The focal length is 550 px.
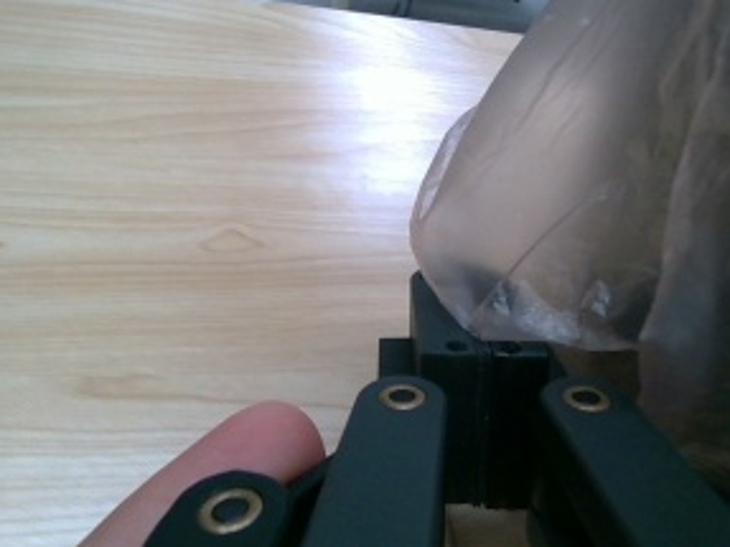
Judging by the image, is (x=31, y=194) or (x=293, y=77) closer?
(x=31, y=194)

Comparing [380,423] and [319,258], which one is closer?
[380,423]

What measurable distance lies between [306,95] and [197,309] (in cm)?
13.6

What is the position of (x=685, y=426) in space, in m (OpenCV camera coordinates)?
(0.052, 0.025, 0.084)

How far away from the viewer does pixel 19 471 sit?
0.491 ft

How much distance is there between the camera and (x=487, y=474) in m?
0.085

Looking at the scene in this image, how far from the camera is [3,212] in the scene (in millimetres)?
203

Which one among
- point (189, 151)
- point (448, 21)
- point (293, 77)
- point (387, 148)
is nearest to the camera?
point (189, 151)

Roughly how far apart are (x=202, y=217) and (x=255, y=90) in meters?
0.089

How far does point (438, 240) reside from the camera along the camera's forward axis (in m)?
0.132

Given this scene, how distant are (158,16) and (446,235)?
0.816ft

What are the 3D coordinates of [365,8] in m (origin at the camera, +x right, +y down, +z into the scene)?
(0.003, -0.817, 1.712)

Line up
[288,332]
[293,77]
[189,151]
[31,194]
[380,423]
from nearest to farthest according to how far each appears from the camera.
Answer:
1. [380,423]
2. [288,332]
3. [31,194]
4. [189,151]
5. [293,77]

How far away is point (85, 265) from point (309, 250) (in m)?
0.076

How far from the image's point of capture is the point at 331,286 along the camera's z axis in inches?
7.96

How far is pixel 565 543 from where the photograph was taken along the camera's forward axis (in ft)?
0.230

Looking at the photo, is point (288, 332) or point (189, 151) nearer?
point (288, 332)

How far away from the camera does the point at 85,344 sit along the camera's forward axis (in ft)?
0.574

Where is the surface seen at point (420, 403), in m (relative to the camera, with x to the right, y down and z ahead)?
(0.008, 0.017, 0.073)

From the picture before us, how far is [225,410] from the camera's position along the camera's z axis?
167mm

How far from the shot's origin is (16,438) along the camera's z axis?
155 mm

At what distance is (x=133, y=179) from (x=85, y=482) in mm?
118
